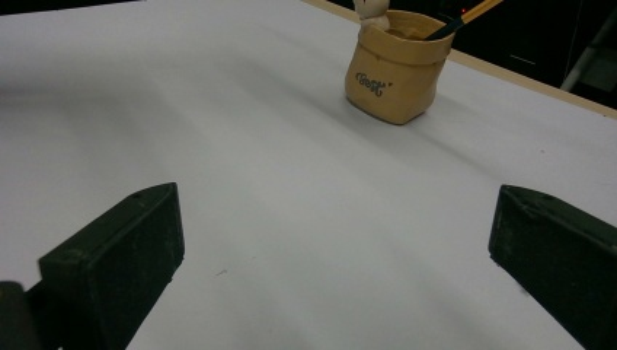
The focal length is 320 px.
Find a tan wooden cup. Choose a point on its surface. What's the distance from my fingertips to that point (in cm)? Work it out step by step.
Where the fingertips would meet: pixel (332, 193), depth ≈ 11.2 cm
Tan wooden cup: pixel (397, 61), depth ≈ 25.1 cm
Forward = object depth - fingertip depth = 25.1 - 11.2 = 13.9 cm
Right of the fingertips ≈ 6.3 cm
Down from the fingertips ≈ -9.6 cm
Total distance = √(forward² + right² + down²) = √(13.9² + 6.3² + (-9.6)²) = 18.0 cm
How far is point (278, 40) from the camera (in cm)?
43.2
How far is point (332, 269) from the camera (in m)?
0.18
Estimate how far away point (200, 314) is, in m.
0.16
